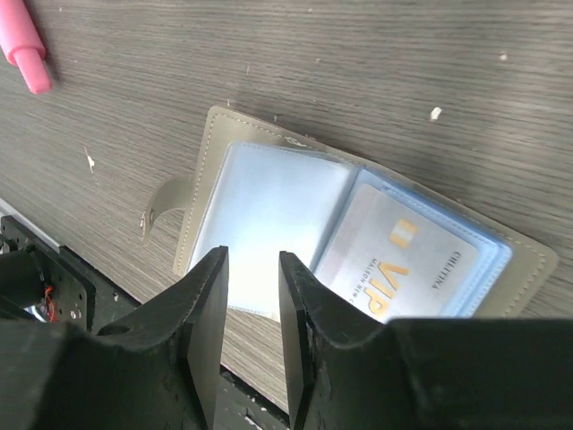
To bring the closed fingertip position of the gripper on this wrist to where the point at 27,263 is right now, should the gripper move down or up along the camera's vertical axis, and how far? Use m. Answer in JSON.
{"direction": "down", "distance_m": 0.033}

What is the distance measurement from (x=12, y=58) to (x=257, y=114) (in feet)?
0.827

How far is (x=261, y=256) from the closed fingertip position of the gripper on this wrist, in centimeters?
4.4

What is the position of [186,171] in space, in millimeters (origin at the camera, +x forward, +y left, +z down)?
(253, 67, -29)

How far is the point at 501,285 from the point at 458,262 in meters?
0.023

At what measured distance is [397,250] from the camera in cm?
16.6

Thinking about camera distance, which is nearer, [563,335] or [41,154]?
[563,335]

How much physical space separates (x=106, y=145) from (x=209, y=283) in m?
0.241

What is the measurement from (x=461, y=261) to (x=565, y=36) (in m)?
0.084

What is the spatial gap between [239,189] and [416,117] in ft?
0.269

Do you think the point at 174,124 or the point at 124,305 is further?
the point at 124,305

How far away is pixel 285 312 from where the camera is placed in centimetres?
11.6

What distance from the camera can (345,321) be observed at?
8.1cm

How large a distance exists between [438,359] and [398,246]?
136 mm

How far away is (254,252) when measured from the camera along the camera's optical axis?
19.1 centimetres

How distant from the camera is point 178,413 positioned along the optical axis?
66 mm

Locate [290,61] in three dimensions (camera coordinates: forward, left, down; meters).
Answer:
(0.195, -0.002, -0.077)

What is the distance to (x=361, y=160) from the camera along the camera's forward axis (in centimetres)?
18.1

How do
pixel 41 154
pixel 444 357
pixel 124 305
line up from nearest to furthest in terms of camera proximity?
pixel 444 357
pixel 124 305
pixel 41 154

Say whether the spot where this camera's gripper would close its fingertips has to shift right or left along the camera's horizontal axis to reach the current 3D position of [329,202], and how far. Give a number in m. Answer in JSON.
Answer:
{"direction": "right", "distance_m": 0.034}

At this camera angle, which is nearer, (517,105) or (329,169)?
(517,105)

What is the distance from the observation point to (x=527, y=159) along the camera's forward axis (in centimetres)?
14.8

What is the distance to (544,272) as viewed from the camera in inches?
5.94

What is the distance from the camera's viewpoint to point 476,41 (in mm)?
150

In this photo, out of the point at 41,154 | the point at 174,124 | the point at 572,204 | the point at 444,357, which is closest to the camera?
the point at 444,357

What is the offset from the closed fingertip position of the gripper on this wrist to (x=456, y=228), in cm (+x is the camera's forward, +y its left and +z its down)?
(0.3, -7.9, -1.2)

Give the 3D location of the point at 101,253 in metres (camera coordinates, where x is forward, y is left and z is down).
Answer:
(0.336, 0.167, 0.035)
